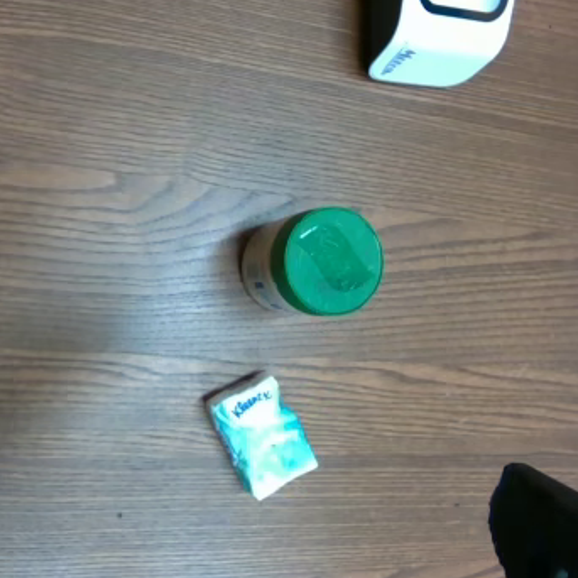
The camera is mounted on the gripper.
the green-lidded jar at (315, 254) grasp width: 6.1 cm
the green-lidded jar at (315, 254) long side: 9.3 cm
